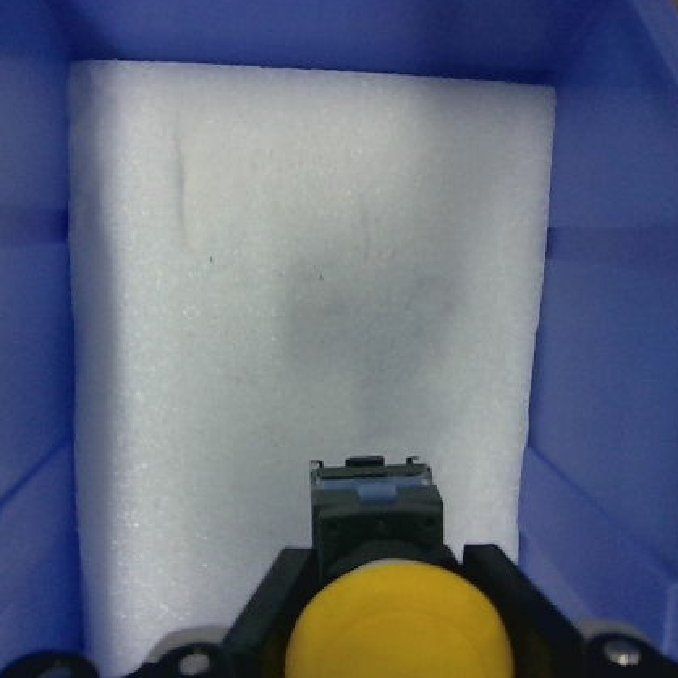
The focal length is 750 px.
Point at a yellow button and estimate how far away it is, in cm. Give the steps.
Location: (400, 633)
Opposite edges: (293, 633), (505, 633)
Size in the image = 505 − 293 = 212 px
Real size ≈ 3.6 cm
Depth = focal length × real size / size in the image = 750 × 3.6 / 212 = 12.7 cm
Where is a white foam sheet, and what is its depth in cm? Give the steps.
Location: (308, 248)
Opposite edges: (76, 368), (529, 368)
Size in the image = 529 − 76 = 453 px
Real size ≈ 16.6 cm
Depth = focal length × real size / size in the image = 750 × 16.6 / 453 = 27.5 cm
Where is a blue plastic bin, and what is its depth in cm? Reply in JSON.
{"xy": [664, 191], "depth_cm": 20.0}
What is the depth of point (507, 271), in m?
0.28
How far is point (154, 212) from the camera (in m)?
0.27
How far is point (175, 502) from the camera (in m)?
0.28
